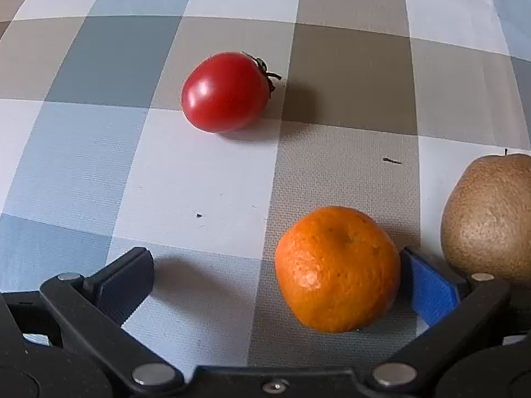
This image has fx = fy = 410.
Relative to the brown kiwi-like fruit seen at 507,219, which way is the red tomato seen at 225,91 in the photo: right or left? Left
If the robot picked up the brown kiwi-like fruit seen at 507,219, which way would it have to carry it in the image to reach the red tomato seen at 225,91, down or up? Up
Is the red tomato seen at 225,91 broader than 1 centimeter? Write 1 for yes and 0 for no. 1
